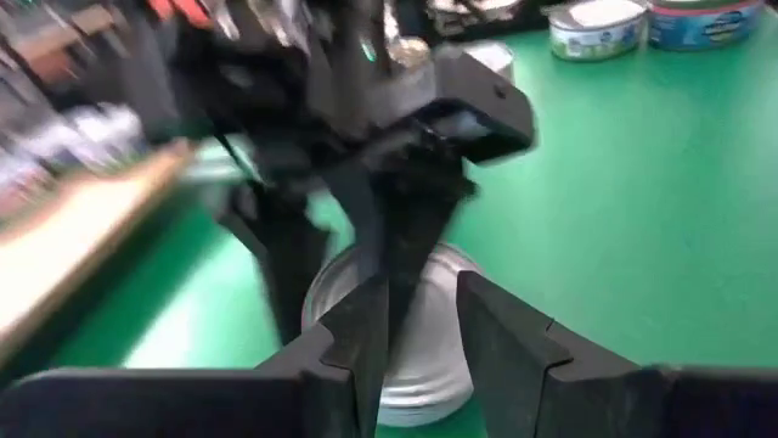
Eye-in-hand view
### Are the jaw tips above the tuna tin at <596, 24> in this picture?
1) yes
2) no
2) no

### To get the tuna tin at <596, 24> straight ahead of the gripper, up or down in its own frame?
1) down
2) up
2) up

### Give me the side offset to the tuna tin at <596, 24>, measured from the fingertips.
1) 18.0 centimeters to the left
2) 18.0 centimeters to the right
2) 18.0 centimeters to the right

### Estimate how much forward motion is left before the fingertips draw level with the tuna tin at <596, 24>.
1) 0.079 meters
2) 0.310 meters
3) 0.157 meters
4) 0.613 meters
2) 0.310 meters

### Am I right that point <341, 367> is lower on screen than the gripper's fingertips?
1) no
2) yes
2) yes

